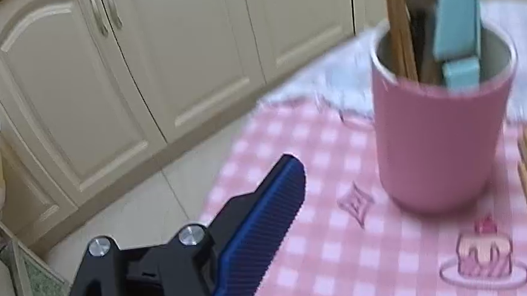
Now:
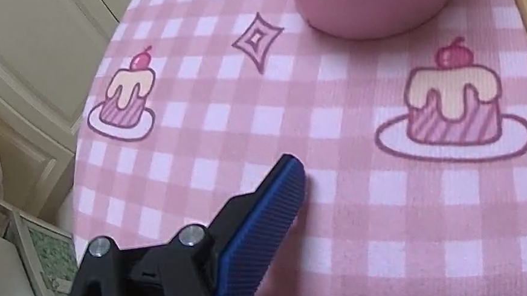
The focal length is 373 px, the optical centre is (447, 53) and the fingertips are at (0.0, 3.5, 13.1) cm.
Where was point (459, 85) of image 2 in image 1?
[488, 245]
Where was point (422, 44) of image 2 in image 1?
[466, 219]
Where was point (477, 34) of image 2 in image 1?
[500, 213]
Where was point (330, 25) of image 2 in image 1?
[410, 203]
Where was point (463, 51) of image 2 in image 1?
[491, 225]
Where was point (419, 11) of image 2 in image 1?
[466, 200]
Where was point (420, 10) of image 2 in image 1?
[467, 199]
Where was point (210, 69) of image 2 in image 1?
[322, 218]
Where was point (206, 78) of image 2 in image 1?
[320, 224]
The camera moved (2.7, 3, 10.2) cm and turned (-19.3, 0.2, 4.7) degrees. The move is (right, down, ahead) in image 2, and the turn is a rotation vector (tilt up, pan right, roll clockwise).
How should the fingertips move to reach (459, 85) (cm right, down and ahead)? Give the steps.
In image 1: (488, 245)
Lens distortion: too large to triangulate
Estimated depth: about 14.0 cm
Right of the camera = (x - centre x) * depth / focal length = (459 - 447) * 14.0 / 373 = 0.5 cm
Down from the camera = (y - centre y) * depth / focal length = (85 - 53) * 14.0 / 373 = 1.2 cm
Offset = (right, down, depth) - fingertips = (0.5, 1.2, 14.0) - (0.0, 3.5, 13.1) = (0.5, -2.3, 0.9) cm
If I closed now, would that point be between the fingertips? no
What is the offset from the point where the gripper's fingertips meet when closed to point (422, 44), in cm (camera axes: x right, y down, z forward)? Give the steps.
In image 1: (466, 219)
Lens distortion: noticeable, but triangulation still works here
With the camera's turn undone = (466, 219) rotated by (19.3, -0.2, -4.7) degrees = (471, 82)
Shift in x = 471 - 422 = 49 px
Pixels from centre = 471 - 447 = 24 px
Depth = (focal length * move right - pixels from centre * move ahead) / shift = (373 * 2.7 - 24 * 10.2) / 49 = (1007.1 - 244.8) / 49 = 762.3 / 49 = 15.6 cm
Right of the camera = (x - centre x) * depth / focal length = (422 - 447) * 15.6 / 373 = -1.0 cm
Down from the camera = (y - centre y) * depth / focal length = (44 - 53) * 15.6 / 373 = -0.4 cm
Offset = (right, down, depth) - fingertips = (-1.0, -0.4, 15.6) - (0.0, 3.5, 13.1) = (-1.0, -3.9, 2.5) cm
If I closed now, would that point be between the fingertips? no
